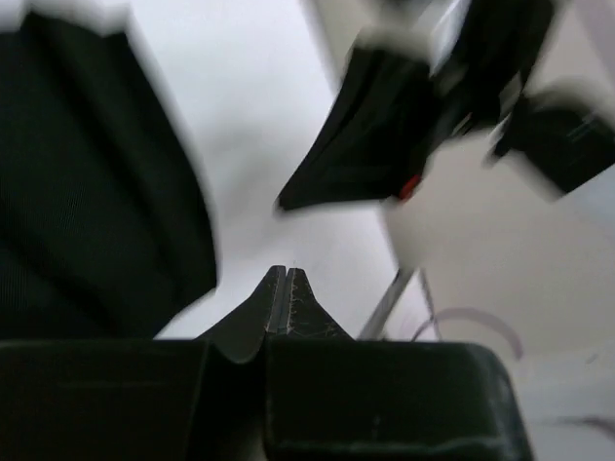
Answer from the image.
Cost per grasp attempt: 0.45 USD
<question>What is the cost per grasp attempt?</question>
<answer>The cost per grasp attempt is 0.45 USD.</answer>
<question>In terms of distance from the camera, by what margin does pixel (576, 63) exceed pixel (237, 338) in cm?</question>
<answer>44.9</answer>
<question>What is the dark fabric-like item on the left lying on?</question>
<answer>It appears to be lying on a white surface.</answer>
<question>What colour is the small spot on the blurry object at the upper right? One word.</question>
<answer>Red</answer>
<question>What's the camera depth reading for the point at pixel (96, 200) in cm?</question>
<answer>25.6</answer>
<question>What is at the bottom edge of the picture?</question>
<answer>It is the black gripper of the camera's own robot or hand-held device.</answer>
